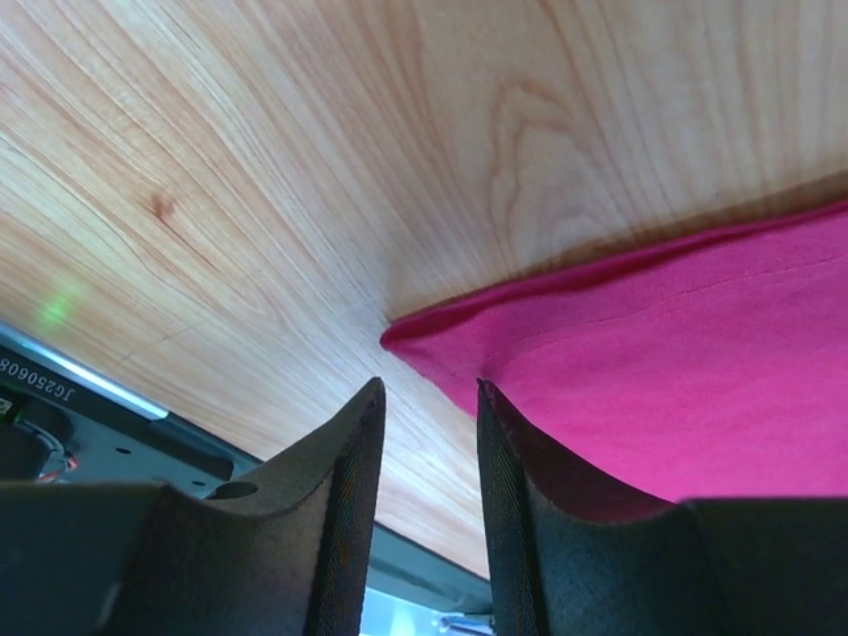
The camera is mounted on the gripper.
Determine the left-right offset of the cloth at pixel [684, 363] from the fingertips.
right by 7.2 cm

